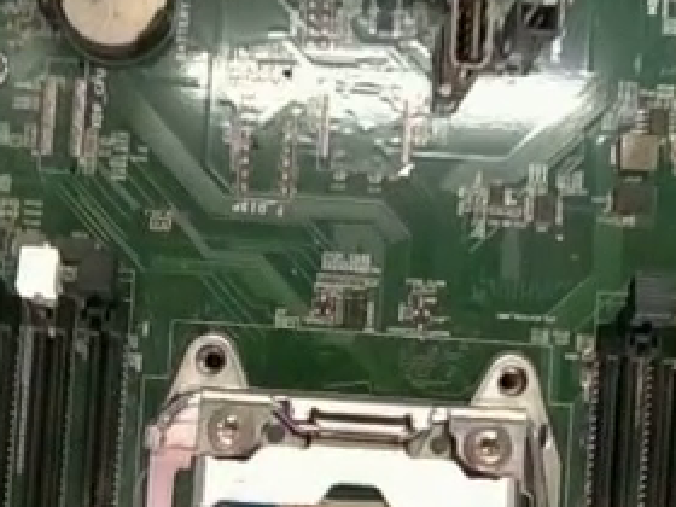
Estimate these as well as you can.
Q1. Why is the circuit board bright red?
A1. The circuit board is actually green, not red.

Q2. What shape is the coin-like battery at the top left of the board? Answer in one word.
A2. Round

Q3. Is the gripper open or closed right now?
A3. I can't tell, because no gripper fingers are clearly visible in the photo.

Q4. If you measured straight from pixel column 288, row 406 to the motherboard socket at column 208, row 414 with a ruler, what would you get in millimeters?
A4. 14 mm.

